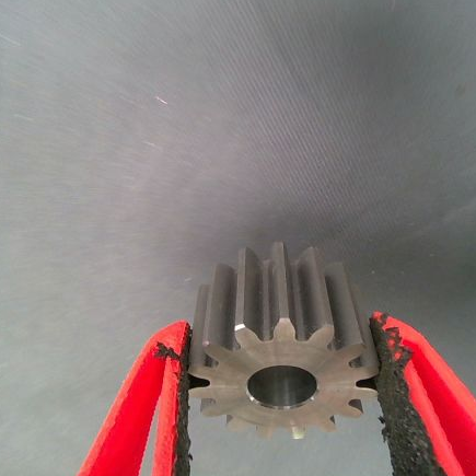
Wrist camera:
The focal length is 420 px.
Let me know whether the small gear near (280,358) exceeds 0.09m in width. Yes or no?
No.

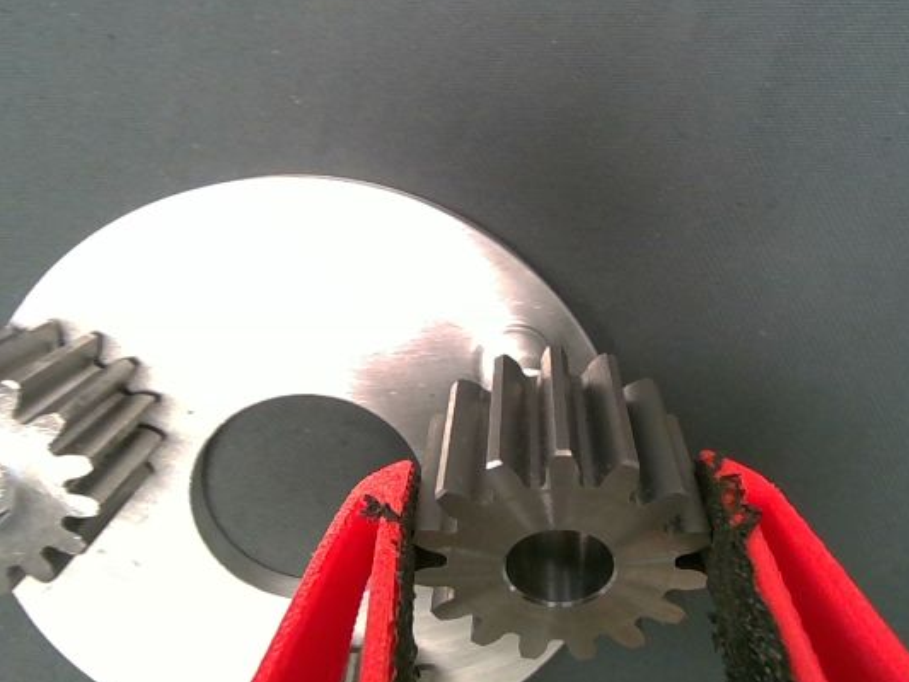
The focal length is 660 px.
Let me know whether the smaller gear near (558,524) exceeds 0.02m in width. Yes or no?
Yes.

